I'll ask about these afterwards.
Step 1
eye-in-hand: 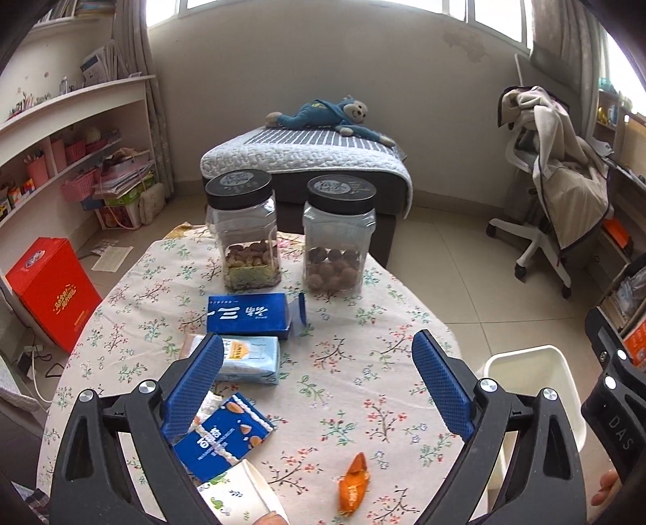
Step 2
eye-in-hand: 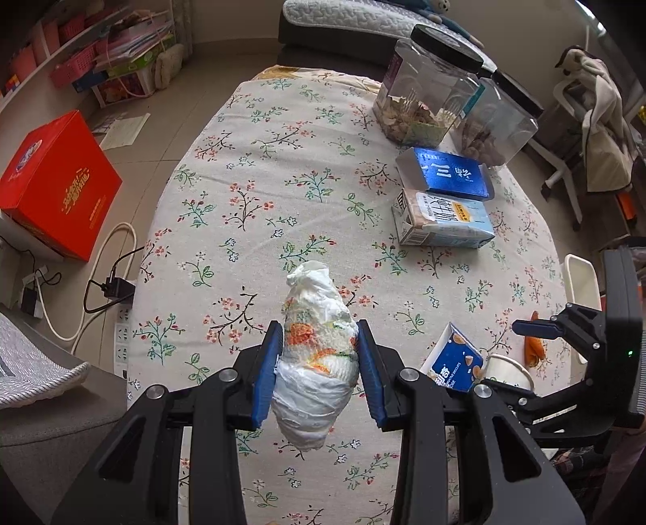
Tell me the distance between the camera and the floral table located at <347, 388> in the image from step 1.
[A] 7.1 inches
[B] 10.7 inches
[B] 10.7 inches
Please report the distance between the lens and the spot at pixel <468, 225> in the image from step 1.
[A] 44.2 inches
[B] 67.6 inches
[A] 44.2 inches
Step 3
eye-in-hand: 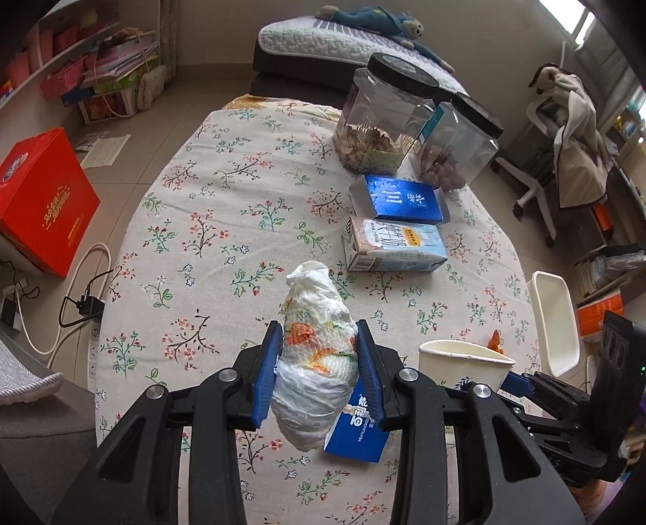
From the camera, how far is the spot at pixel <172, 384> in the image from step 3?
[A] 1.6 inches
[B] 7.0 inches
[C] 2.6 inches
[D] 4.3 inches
[B] 7.0 inches
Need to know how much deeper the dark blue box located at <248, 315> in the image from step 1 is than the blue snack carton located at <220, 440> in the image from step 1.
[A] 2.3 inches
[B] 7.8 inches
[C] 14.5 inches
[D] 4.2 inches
[D] 4.2 inches
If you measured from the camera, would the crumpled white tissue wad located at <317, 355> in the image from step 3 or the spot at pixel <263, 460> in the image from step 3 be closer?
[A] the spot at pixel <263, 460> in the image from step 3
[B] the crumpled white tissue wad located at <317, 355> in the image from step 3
[B] the crumpled white tissue wad located at <317, 355> in the image from step 3
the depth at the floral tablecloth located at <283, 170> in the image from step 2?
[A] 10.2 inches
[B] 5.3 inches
[A] 10.2 inches
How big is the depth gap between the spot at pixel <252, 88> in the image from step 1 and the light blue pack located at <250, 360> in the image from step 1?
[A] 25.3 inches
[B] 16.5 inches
[A] 25.3 inches
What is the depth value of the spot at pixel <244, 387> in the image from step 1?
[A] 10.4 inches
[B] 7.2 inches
[A] 10.4 inches
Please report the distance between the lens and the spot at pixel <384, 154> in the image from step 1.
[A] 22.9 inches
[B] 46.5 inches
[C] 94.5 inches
[A] 22.9 inches
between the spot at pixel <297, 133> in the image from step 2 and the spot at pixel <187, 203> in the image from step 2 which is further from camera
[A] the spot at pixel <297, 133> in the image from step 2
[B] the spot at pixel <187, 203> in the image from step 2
[A] the spot at pixel <297, 133> in the image from step 2
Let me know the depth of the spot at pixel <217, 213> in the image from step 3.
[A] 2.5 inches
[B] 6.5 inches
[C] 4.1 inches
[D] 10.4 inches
[D] 10.4 inches
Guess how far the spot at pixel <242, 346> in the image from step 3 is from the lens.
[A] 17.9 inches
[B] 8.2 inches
[B] 8.2 inches
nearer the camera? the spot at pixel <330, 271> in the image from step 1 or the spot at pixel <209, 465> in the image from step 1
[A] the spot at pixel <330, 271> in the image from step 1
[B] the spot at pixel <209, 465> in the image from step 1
[B] the spot at pixel <209, 465> in the image from step 1
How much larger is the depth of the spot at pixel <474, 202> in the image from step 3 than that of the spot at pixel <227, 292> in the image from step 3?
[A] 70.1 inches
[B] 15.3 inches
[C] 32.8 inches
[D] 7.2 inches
[D] 7.2 inches
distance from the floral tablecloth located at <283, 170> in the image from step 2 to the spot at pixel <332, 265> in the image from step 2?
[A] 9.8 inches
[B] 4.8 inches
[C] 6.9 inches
[B] 4.8 inches
